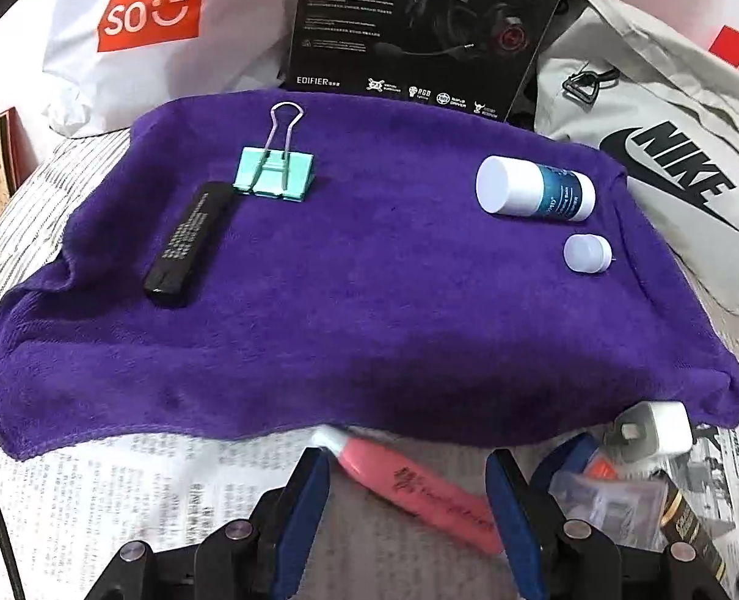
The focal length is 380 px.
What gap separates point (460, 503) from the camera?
10.7cm

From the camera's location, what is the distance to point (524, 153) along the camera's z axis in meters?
0.249

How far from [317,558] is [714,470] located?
0.221 meters

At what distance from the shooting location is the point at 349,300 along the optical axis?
16.1cm

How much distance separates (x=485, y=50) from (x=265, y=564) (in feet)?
1.211

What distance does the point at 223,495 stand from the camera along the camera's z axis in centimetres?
10.8

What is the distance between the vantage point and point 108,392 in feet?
0.319

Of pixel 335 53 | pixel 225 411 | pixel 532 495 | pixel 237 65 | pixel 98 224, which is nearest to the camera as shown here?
pixel 532 495

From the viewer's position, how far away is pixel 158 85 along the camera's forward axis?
0.228 m

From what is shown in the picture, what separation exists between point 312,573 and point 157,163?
219 millimetres

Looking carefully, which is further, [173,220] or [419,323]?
[173,220]

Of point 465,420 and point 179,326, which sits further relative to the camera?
point 179,326

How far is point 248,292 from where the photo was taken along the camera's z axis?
157 mm

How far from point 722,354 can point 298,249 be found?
232mm

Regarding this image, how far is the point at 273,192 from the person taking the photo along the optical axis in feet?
0.640

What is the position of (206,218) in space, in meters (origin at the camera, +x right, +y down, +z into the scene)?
(-0.079, -0.042, 0.169)

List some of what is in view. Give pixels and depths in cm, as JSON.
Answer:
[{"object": "mint binder clip", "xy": [275, 174], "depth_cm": 19.5}, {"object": "purple towel", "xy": [353, 305], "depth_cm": 16.0}, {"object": "pink highlighter", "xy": [414, 491], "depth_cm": 10.8}]

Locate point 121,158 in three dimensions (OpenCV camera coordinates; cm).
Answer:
(-14.1, -8.6, 16.9)
